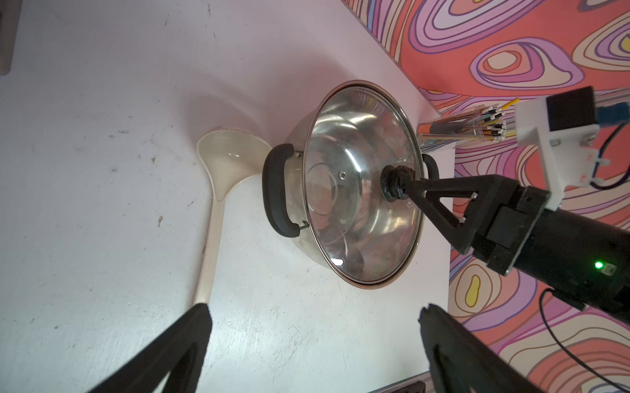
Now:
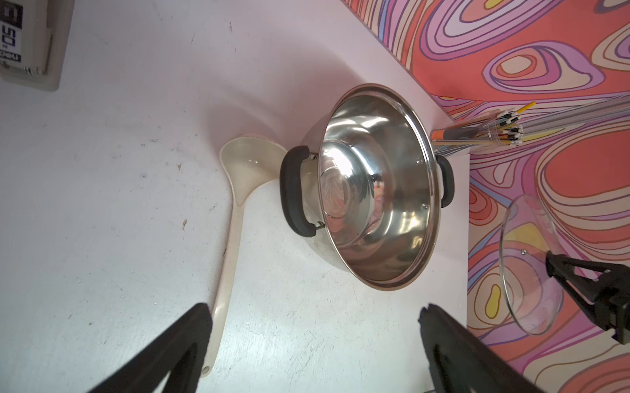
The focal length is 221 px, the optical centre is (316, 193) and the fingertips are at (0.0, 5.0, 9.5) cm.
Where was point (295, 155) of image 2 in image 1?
[278, 154]
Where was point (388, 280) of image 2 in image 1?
[372, 279]
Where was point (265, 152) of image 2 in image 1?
[247, 145]
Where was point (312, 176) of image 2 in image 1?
[297, 174]
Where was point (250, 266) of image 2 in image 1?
[231, 262]
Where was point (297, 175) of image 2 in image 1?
[280, 174]
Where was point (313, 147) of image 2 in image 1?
[299, 144]
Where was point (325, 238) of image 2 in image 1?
[310, 238]
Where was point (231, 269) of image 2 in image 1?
[211, 267]
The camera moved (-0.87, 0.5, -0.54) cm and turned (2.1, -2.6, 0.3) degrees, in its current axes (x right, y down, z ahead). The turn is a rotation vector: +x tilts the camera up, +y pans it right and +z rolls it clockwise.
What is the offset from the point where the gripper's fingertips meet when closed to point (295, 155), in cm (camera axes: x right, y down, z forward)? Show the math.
Match in image 1: (278, 154)
Lens distortion: small
With the camera's turn undone = (278, 154) rotated by (-2.1, 2.6, -0.3) degrees = (288, 163)
Parallax in y = 163 - 155 = 8 px, too small to triangulate
Depth ≈ 21.3 cm
Right of the camera ≈ -2.0 cm
Down from the camera ≈ -3.5 cm
From the fingertips = (right, down, depth) - fingertips = (-2.0, -3.5, 21.3) - (0.0, 5.0, 9.5) = (-2.0, -8.5, 11.8) cm
Would the fingertips close on that exact spot? no
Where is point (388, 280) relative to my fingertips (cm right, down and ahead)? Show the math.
Match in image 1: (372, 279)
Lens distortion: small
With the camera's turn undone = (372, 279) rotated by (-2.1, 2.6, -0.3) degrees = (384, 289)
Parallax in y = 289 - 280 = 9 px, too small to triangulate
Depth ≈ 28.9 cm
Right of the camera ≈ 9.4 cm
Down from the camera ≈ 10.8 cm
From the fingertips = (right, down, depth) - fingertips = (9.4, 10.8, 28.9) - (0.0, 5.0, 9.5) = (9.4, 5.8, 19.4) cm
Would the fingertips close on that exact spot? no
